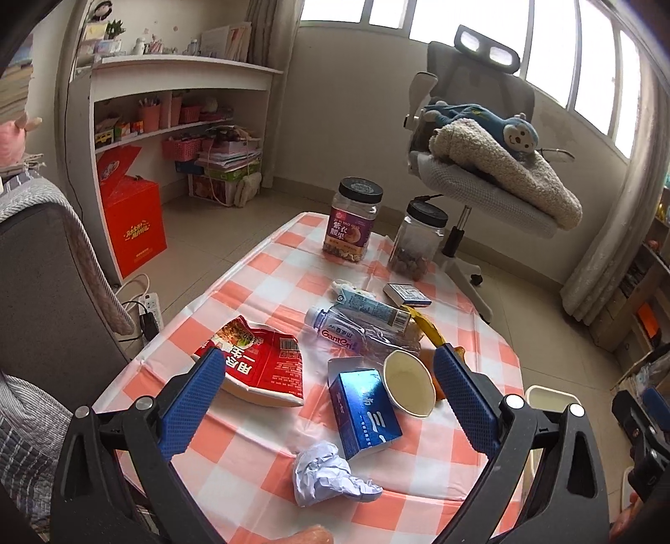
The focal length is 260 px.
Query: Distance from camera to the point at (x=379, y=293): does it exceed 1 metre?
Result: no
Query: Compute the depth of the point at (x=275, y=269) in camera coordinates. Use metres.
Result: 0.513 metres
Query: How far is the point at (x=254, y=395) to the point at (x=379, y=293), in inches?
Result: 12.4 inches
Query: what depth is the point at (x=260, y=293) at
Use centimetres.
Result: 45.0 centimetres
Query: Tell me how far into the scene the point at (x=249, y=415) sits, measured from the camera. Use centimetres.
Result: 27.5 centimetres
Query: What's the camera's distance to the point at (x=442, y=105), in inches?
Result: 26.0 inches
